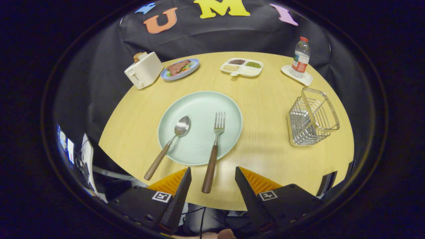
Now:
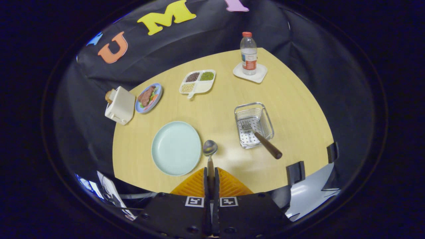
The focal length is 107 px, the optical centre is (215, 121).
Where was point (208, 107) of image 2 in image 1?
[252, 90]
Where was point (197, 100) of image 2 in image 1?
[239, 81]
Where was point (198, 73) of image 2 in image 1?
[244, 61]
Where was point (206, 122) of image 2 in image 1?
[247, 104]
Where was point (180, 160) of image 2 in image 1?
[197, 141]
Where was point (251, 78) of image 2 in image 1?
[298, 80]
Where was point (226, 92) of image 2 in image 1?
[273, 83]
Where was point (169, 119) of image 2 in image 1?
[199, 92]
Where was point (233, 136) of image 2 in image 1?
[279, 127]
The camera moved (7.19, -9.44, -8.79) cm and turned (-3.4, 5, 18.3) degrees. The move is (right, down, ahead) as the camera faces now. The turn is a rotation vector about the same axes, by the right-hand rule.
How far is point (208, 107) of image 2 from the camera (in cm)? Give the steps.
In image 1: (252, 90)
Lens distortion: too large to triangulate
Estimated depth ≈ 39.0 cm
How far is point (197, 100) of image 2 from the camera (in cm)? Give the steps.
In image 1: (239, 81)
Lens distortion: too large to triangulate
Estimated depth ≈ 41.9 cm
